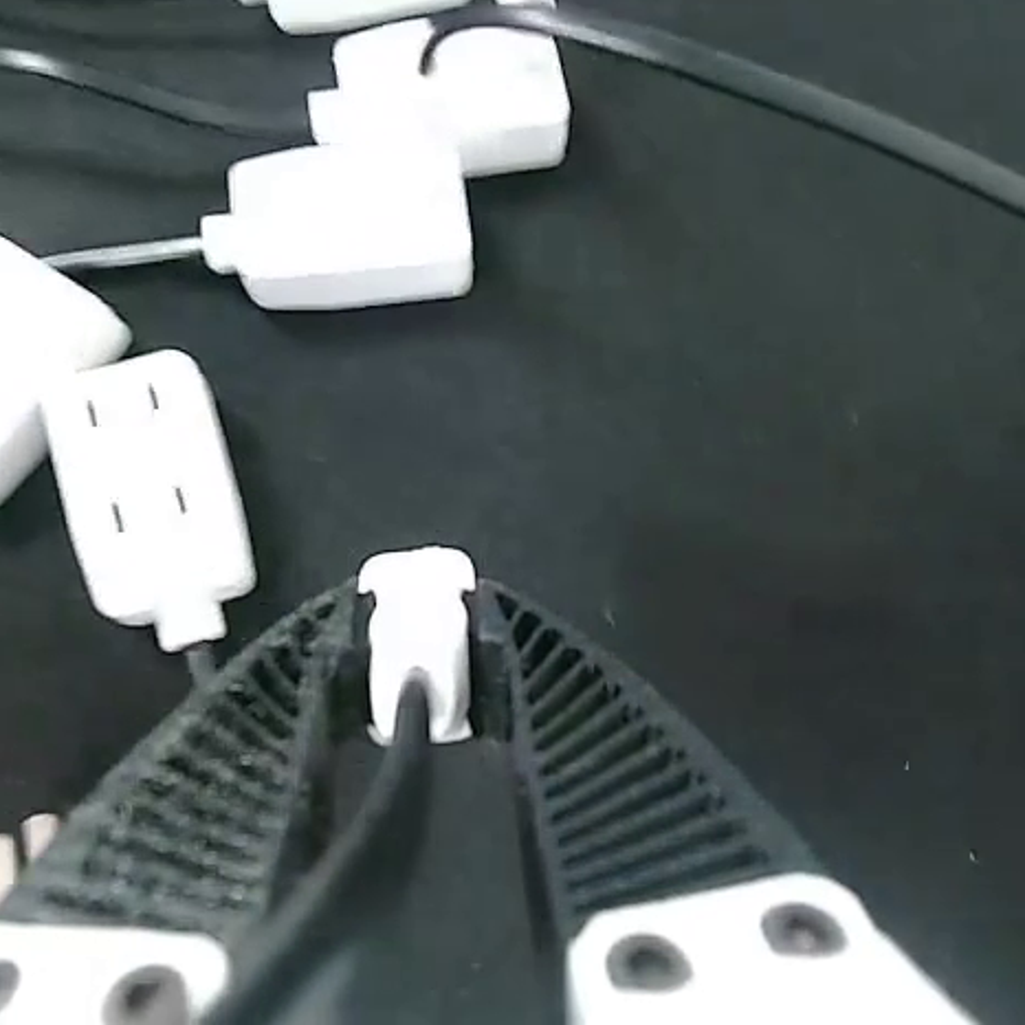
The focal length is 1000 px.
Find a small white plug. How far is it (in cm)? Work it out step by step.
Pixel: (157, 520)
Edge pixels: (113, 366), (191, 645)
Apparent size = √((191 - 113)² + (645 - 366)²) = 290 px
Real size ≈ 5.6 cm
Distance from the camera = focal length × real size / apparent size = 1000 × 5.6 / 290 = 19.3 cm
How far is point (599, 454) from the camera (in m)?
0.210
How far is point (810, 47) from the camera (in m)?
0.240
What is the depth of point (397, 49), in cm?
21.7
